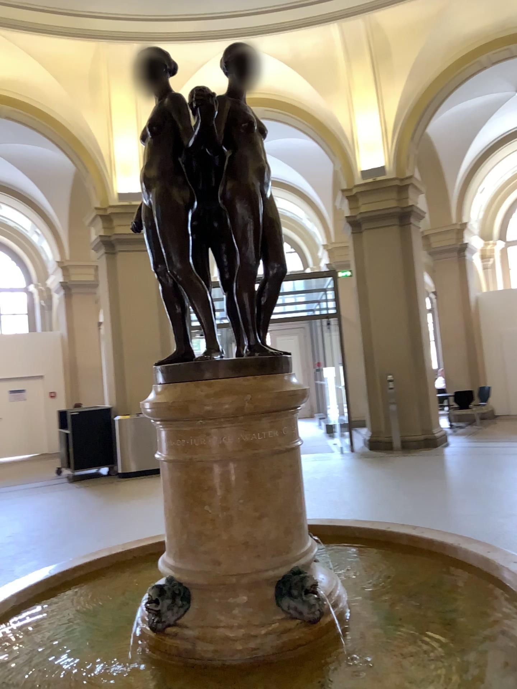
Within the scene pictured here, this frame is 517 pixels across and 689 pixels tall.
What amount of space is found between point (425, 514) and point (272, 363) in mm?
1334

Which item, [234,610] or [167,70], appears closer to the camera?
[234,610]

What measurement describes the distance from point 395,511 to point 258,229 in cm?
159

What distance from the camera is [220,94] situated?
1812 mm

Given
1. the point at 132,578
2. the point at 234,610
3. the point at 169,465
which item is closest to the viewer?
the point at 234,610

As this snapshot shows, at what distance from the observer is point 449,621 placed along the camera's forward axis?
175cm

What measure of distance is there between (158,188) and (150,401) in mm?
633

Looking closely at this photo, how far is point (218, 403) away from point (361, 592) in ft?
3.13

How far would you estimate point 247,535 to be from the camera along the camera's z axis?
160 cm

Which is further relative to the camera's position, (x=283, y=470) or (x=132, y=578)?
(x=132, y=578)

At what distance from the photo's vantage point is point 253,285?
175 centimetres

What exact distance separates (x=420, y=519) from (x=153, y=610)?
130cm

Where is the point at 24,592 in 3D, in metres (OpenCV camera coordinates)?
(-0.86, 0.91, 2.10)

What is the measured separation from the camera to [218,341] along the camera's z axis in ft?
6.22

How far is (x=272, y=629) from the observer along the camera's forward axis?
4.97 ft

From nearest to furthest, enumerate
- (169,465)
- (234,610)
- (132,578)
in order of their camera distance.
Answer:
1. (234,610)
2. (169,465)
3. (132,578)

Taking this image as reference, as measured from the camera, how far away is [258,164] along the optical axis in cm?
175

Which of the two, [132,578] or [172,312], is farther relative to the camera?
[132,578]

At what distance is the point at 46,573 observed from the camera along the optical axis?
2207 mm

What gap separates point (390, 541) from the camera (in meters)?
2.39

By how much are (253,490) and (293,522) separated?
0.17 m

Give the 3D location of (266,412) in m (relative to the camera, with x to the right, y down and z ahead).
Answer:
(0.02, 0.20, 1.64)

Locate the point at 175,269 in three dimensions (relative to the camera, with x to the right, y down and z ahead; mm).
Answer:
(-251, -218, 1703)
